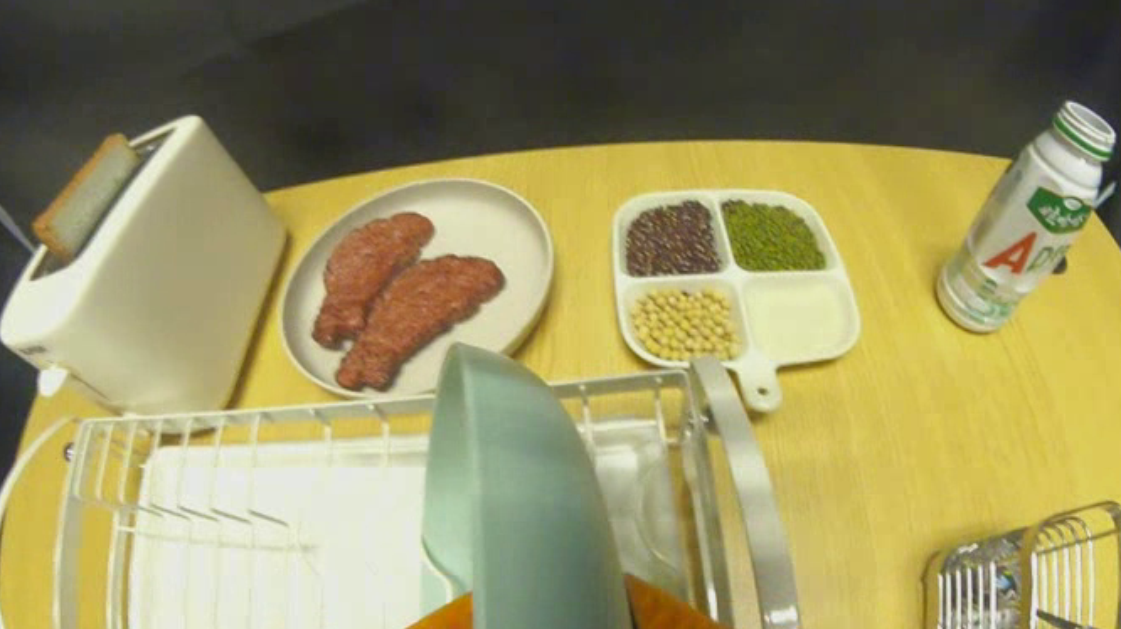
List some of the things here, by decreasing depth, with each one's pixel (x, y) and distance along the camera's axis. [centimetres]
round white plate: [487, 219], 40.7 cm
brown meat piece: [366, 261], 38.4 cm
brown meat piece: [431, 296], 35.7 cm
white divided tray: [780, 318], 33.1 cm

